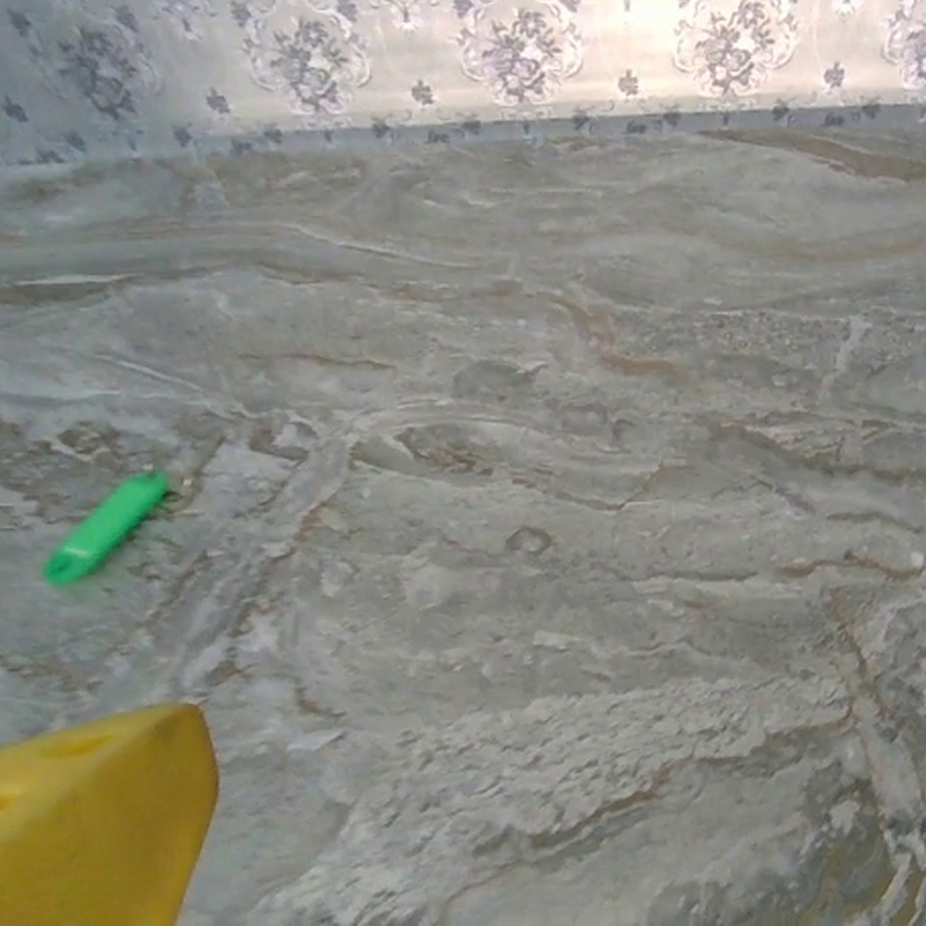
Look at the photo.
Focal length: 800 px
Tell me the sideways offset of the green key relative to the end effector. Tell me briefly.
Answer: The side-to-side move that centers the gripper on the green key is 6.3 inches left.
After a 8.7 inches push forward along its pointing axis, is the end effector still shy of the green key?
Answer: nope
